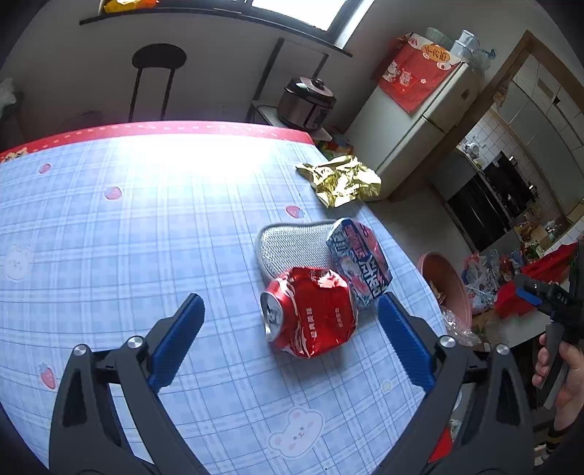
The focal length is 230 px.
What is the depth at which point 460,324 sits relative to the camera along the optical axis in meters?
0.432

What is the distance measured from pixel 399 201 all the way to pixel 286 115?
154.5 centimetres

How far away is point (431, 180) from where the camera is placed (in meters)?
2.789

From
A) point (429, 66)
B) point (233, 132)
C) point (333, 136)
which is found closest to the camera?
point (233, 132)

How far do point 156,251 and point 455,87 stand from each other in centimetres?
158.7

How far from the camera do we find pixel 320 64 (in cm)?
112.0

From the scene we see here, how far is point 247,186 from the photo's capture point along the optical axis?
0.329 m

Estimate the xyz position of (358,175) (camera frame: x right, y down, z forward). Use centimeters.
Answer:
(12.3, -11.1, 39.8)

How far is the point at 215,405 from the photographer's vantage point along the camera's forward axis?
159mm

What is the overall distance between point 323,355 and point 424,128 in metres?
1.492

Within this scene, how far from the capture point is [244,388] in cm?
18.0

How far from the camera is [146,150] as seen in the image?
287 millimetres

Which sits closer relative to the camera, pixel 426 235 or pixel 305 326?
pixel 305 326

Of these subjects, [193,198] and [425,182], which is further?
[425,182]

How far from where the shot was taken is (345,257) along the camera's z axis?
11.03 inches

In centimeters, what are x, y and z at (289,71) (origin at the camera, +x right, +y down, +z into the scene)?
(-1.7, -97.9, 109.8)

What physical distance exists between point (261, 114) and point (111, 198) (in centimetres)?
107.9

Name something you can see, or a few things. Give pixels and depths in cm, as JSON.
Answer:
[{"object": "silver pouch", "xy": [292, 247], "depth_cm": 27.7}, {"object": "gold foil wrapper", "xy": [341, 181], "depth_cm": 39.5}, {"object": "crumpled blue-and-red snack wrapper", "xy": [360, 261], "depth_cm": 28.9}, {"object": "crushed red soda can", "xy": [308, 316], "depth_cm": 22.7}, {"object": "blue checked tablecloth", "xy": [146, 227], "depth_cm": 22.9}]
